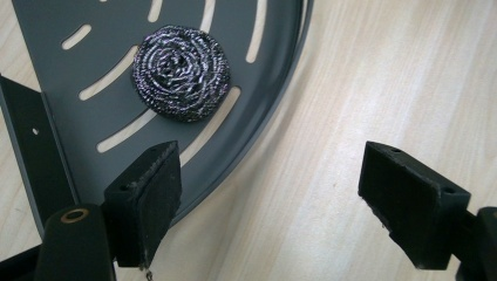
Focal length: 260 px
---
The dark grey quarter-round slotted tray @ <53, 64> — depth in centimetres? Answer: 18.4
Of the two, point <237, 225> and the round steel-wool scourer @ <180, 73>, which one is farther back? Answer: point <237, 225>
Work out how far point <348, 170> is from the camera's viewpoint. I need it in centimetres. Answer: 18.5
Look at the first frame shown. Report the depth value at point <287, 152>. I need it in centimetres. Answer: 18.4
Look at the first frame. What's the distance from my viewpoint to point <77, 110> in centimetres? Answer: 18.1
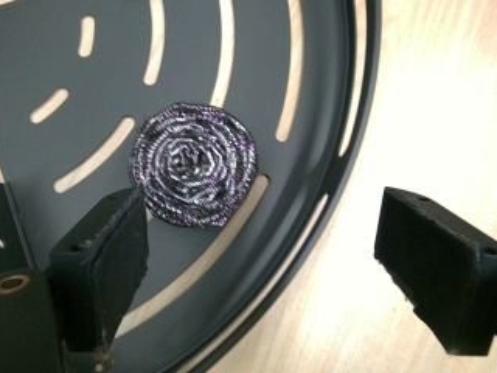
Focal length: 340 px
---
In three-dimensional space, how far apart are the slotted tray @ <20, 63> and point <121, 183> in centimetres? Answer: 9.1
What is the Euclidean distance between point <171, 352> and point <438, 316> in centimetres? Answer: 13.7
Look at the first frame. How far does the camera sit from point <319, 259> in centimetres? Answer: 17.6
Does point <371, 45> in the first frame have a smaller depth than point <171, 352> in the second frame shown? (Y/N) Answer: N
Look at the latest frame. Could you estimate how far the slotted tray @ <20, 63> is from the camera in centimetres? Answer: 18.4
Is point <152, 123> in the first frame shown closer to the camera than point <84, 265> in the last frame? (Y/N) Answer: N
